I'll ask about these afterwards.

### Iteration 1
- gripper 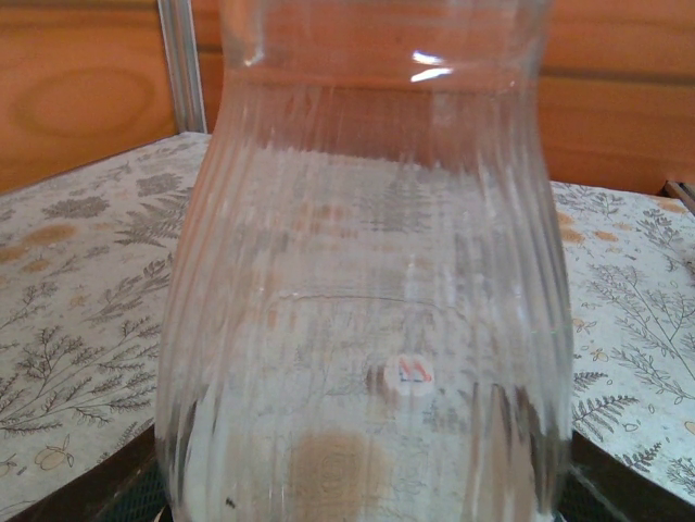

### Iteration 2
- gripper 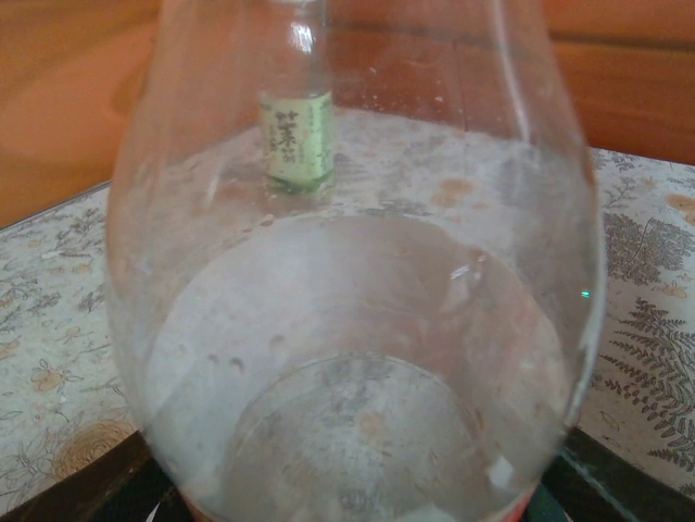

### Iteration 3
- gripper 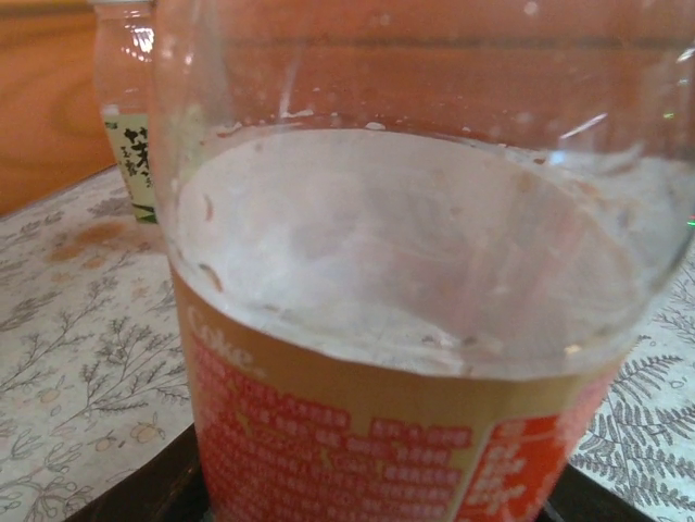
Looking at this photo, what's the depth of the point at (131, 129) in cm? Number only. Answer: 30.0
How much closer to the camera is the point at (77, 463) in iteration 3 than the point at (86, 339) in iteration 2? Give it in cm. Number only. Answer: 7.9
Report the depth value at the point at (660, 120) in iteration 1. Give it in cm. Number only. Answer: 52.0
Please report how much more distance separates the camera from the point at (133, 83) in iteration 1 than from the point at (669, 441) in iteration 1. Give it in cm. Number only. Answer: 42.5
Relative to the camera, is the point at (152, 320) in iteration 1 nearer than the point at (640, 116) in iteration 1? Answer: Yes
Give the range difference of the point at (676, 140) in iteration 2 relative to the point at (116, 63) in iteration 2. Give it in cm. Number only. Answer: 7.4
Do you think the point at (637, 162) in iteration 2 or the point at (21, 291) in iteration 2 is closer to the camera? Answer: point at (21, 291) in iteration 2
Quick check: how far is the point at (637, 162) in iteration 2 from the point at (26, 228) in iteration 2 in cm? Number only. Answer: 68.9
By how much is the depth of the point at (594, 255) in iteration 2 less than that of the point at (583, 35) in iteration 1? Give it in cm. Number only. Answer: 14.0
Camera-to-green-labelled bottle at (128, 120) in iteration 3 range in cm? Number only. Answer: 29.8
